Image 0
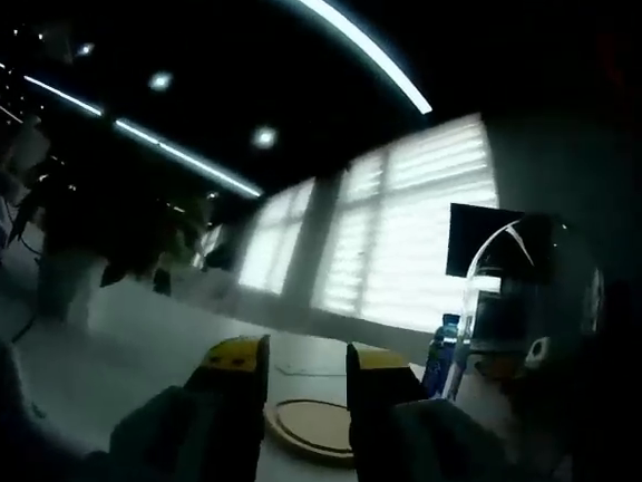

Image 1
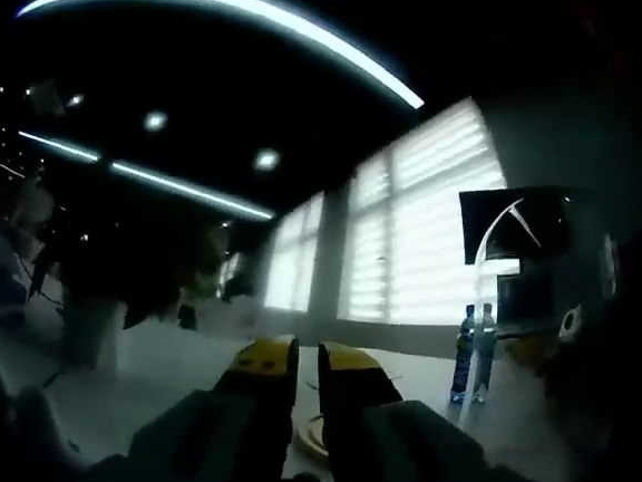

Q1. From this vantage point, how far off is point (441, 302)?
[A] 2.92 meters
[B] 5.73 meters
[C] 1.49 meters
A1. [C] 1.49 meters

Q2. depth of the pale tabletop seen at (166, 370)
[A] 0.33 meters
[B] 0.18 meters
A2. [A] 0.33 meters

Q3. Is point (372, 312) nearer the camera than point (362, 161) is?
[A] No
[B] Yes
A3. [B] Yes

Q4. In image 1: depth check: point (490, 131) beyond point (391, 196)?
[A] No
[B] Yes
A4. [A] No

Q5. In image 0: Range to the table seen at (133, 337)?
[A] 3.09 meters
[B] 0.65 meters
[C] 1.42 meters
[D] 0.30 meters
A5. [D] 0.30 meters

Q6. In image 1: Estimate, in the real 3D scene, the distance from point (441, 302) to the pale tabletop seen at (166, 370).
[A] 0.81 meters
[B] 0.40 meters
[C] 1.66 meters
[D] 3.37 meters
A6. [C] 1.66 meters

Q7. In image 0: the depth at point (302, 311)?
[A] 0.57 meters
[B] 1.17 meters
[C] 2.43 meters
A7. [C] 2.43 meters

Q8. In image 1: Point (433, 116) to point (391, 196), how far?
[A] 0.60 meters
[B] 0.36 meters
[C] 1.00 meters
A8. [C] 1.00 meters

